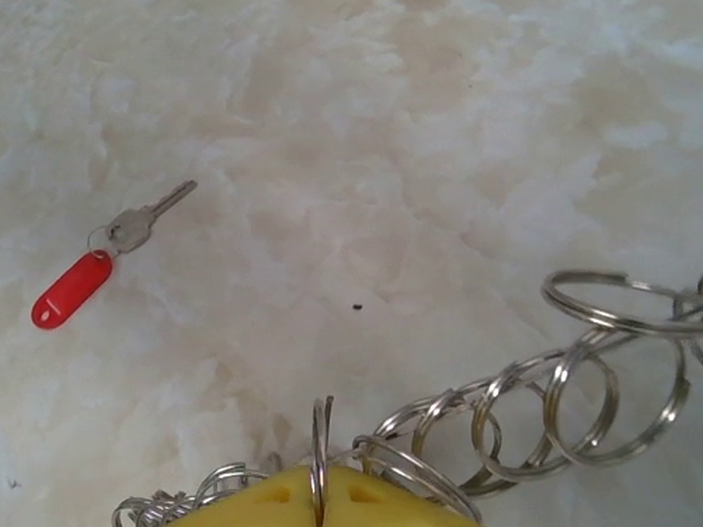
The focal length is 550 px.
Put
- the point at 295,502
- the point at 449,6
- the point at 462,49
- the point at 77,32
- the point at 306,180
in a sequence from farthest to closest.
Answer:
the point at 77,32 > the point at 449,6 > the point at 462,49 > the point at 306,180 > the point at 295,502

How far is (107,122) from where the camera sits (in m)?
0.331

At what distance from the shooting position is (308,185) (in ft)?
0.908

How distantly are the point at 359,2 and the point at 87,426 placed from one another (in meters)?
0.284

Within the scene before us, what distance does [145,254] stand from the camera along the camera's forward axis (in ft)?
0.897

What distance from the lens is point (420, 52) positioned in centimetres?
31.1

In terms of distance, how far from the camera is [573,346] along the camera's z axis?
0.676ft

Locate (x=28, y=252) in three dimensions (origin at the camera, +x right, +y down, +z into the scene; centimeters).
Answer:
(-17.5, -0.6, 28.8)

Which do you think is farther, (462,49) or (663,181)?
(462,49)

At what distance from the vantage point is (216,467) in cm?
21.2

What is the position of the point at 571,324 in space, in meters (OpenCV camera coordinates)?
(0.085, 0.024, 0.218)

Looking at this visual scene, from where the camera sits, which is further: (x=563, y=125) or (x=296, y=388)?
(x=563, y=125)

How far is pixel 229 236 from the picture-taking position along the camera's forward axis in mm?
270

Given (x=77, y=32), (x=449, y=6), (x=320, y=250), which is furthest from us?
(x=77, y=32)

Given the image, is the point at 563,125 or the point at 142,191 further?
the point at 142,191

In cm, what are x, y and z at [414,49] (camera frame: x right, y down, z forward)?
(3.5, -11.8, 31.3)

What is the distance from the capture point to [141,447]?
221mm

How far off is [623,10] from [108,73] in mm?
305

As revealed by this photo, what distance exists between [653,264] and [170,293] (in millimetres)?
209

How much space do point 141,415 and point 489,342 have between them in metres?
0.148

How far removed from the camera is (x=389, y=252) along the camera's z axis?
0.249 metres

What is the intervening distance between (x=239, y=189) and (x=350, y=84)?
8.6 centimetres

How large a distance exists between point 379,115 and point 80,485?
0.224 m
